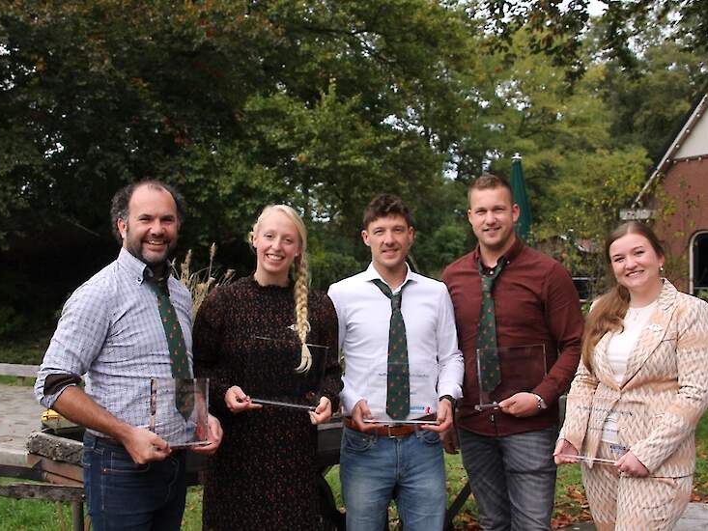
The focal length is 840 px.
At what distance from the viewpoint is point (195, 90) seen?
62.2 ft

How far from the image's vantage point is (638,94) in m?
41.9

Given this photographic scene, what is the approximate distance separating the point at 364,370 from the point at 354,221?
16.7 m

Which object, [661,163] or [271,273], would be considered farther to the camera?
[661,163]

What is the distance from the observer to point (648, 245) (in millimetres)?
3255

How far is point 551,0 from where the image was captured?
10273 mm

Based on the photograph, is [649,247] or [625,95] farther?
[625,95]

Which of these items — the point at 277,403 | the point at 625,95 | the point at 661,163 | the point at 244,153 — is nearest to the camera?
the point at 277,403

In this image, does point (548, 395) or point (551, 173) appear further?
point (551, 173)

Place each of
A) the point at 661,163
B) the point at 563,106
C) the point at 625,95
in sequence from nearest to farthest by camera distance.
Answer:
the point at 661,163 < the point at 563,106 < the point at 625,95

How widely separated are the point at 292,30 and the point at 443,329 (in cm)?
1797

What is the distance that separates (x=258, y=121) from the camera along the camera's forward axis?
18.7 m

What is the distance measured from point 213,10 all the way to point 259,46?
5.74 ft

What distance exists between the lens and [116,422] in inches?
110

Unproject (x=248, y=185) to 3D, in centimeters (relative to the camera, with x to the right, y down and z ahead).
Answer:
(-219, -166, 1758)

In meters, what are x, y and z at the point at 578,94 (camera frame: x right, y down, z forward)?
(9.45, -7.23, 35.69)

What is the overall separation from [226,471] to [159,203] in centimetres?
107

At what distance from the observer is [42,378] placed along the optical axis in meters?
2.78

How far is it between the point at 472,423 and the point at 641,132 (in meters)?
41.2

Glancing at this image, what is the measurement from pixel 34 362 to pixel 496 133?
23.3 metres

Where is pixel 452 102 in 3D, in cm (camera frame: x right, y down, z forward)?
(260, -429, 2228)

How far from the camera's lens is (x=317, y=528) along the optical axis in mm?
3331

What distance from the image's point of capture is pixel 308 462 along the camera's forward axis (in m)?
3.32
